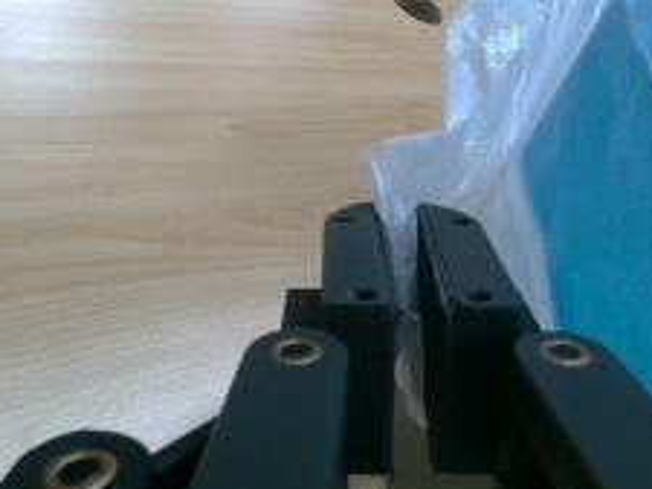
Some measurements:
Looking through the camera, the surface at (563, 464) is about 6 cm away.
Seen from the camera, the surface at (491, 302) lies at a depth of 8 cm.
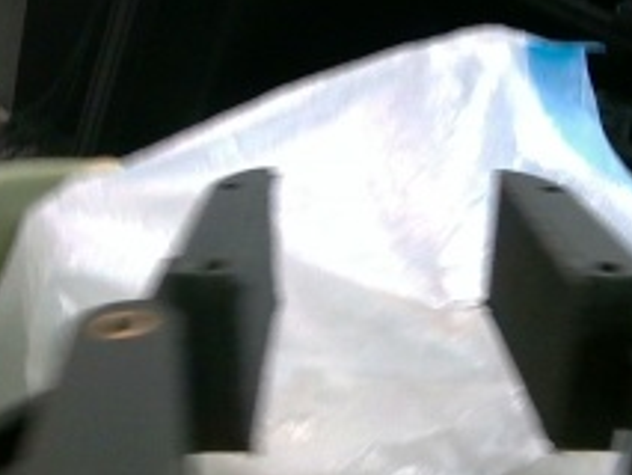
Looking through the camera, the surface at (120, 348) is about 8 cm away.
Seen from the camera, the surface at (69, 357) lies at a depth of 7 cm.
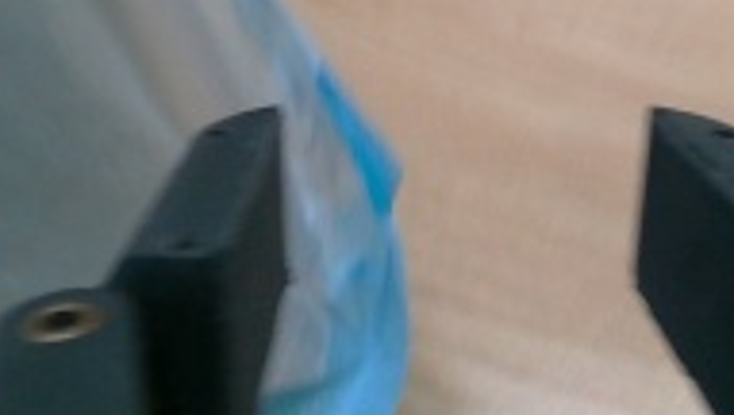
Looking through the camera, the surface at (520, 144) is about 23 cm away.
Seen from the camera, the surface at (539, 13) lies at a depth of 26 cm.
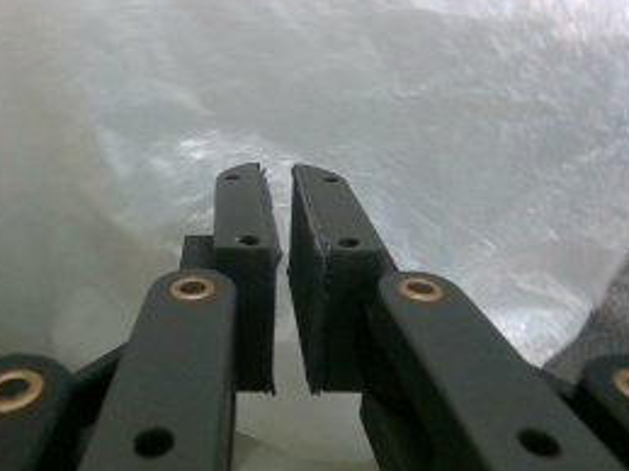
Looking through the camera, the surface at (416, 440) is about 7 cm away.
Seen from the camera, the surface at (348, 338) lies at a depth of 9 cm.
